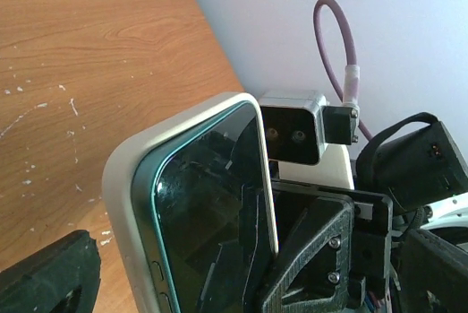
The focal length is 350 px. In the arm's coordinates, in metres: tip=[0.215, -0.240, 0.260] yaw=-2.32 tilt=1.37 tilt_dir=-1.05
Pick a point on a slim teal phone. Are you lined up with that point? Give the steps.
Slim teal phone: at (199, 200)
Where the gripper would land if lowered vertically: (178, 273)
Offset right in the picture ≈ -0.003 m
Offset up in the picture ≈ 0.021 m
Picture right, in the arm's axes = (cos(yaw), sin(yaw)) = (cos(-2.32), sin(-2.32)) = (-0.681, -0.732)
Picture up, in the arm's axes = (-sin(yaw), cos(yaw)) = (0.732, -0.681)
Move = offset right × picture right + offset up × picture up = -0.003 × (-0.681, -0.732) + 0.021 × (0.732, -0.681) = (0.017, -0.012) m
New position = tip + move = (0.215, -0.240) + (0.017, -0.012) = (0.232, -0.252) m
Distance to move = √(0.017² + (-0.012)²) = 0.021 m
Lined up (within 0.02 m)? 0.021 ≥ 0.02, so no
